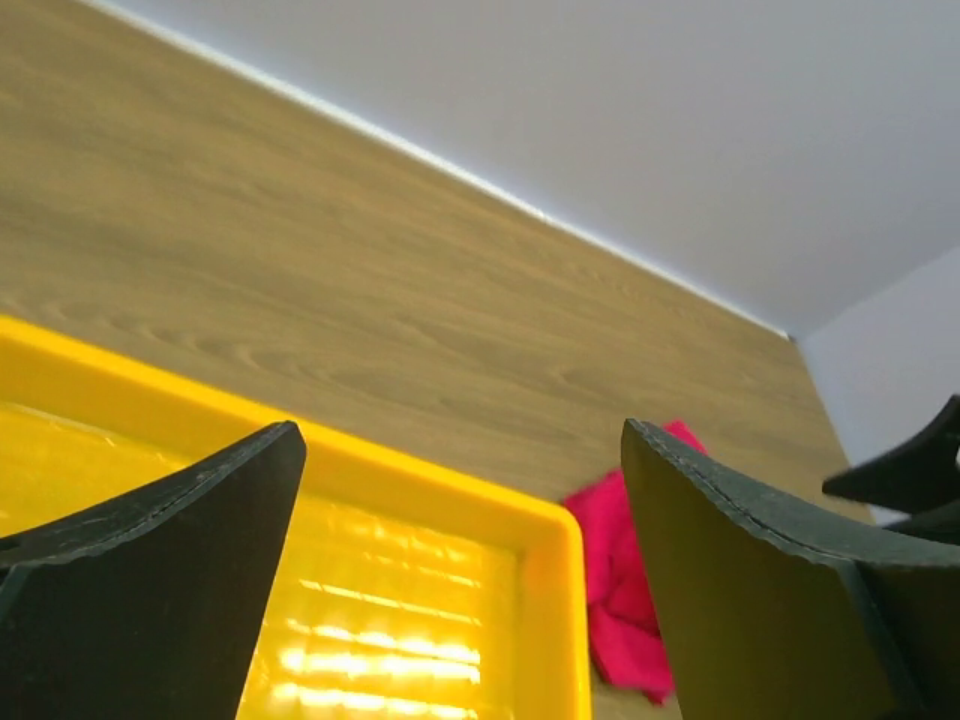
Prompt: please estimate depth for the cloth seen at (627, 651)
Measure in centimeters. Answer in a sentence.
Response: Relative to the camera, the cloth sits at a depth of 42.9cm.

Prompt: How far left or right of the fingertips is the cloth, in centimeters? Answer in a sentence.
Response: The side offset from the fingertips to the cloth works out to 11.2cm right.

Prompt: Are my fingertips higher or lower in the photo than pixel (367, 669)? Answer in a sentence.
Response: In the photo, the fingertips appear higher than pixel (367, 669).

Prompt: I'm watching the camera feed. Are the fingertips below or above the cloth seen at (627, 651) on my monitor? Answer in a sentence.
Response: In the picture, the fingertips are above the cloth seen at (627, 651).

